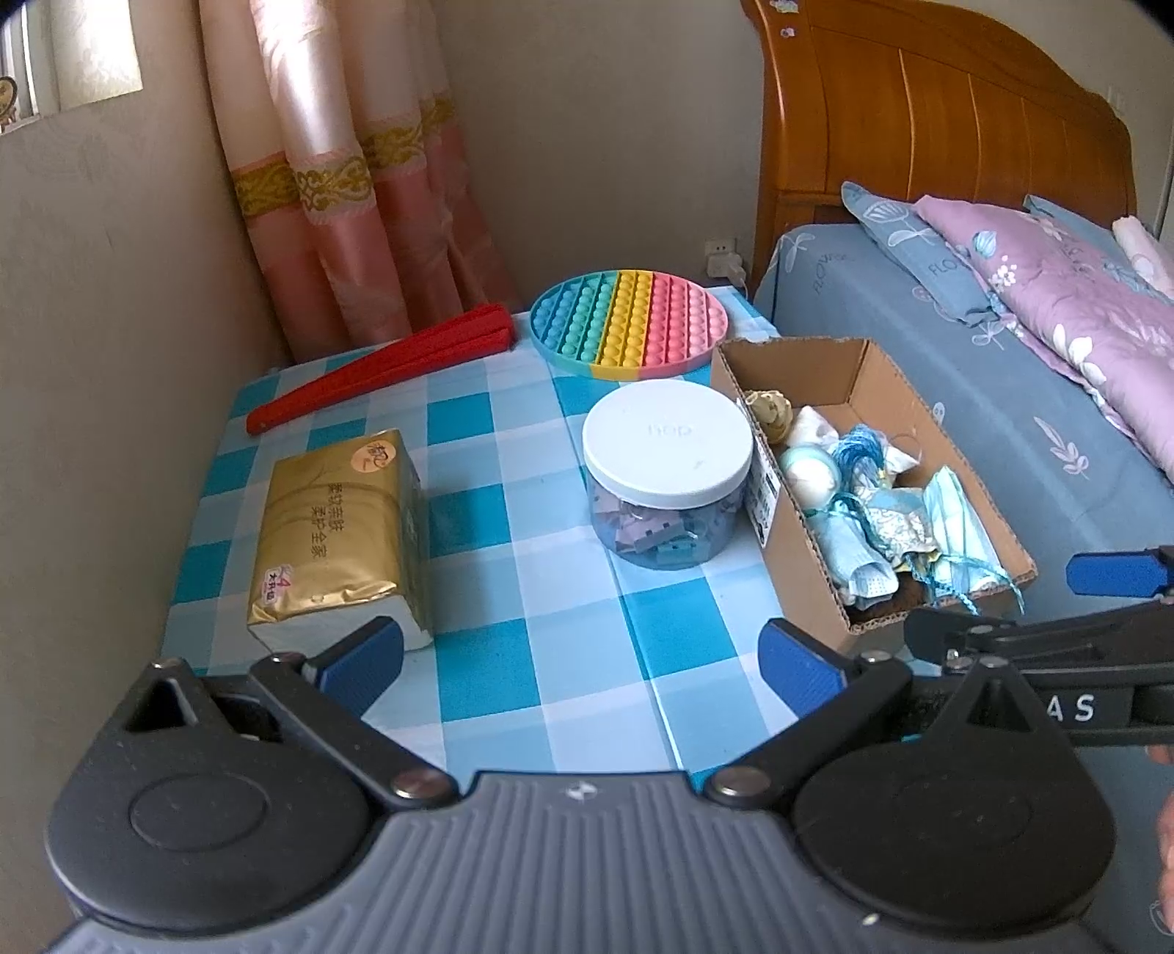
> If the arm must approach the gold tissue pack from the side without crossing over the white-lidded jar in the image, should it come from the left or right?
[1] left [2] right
[1] left
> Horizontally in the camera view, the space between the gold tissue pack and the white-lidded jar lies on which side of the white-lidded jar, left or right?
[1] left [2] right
[1] left
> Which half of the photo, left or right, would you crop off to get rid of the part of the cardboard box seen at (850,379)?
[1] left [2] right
[2] right
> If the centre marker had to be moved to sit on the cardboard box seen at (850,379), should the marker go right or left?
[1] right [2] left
[1] right
